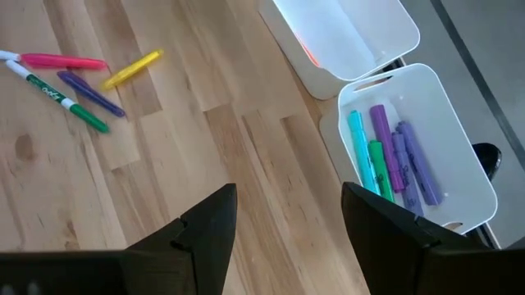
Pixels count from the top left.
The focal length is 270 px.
(1) Using only one horizontal arrow key, which one, left or right, walks a crosshair from the green marker @ (59, 97) onto the yellow marker @ (141, 64)?
Solution: right
(2) To separate the green marker @ (59, 97) from the yellow marker @ (141, 64) by inserting the gripper between them, on which side of the green marker @ (59, 97) does it enter in the image, right or left?
Solution: right
(3) A vertical line starts at the photo's centre and slides sideways. To reach a side edge without ever crossing the blue marker @ (367, 173), which way should it slide, left or right?
Solution: left
(4) Answer false or true: in the wrist camera view, the gripper is to the right of the blue marker @ (367, 173).
Solution: false
